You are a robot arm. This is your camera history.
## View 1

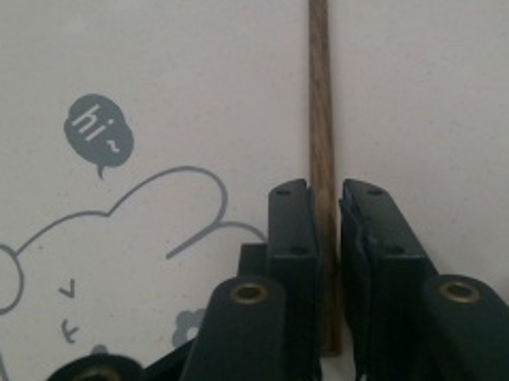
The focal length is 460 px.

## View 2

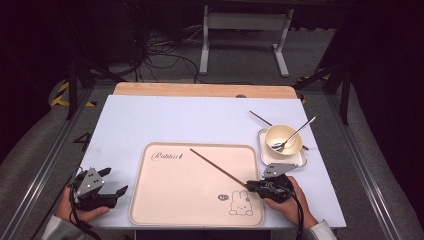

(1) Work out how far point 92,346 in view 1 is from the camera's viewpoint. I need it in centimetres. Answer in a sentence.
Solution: Along the camera's viewing axis, point 92,346 in view 1 is 11.6cm out.
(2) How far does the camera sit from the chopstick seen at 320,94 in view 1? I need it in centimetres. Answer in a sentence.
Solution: The scene depth at the chopstick seen at 320,94 in view 1 is 13.8cm.
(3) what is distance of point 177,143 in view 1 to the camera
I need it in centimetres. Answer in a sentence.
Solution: Seen from the camera, point 177,143 in view 1 lies at a depth of 14.0cm.
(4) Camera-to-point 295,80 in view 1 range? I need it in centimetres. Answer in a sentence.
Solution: The range from the camera to point 295,80 in view 1 is 14.4cm.
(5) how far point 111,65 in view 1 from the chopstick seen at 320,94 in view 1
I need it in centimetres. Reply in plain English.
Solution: Straight-line distance, point 111,65 in view 1 to the chopstick seen at 320,94 in view 1: 7.3cm.
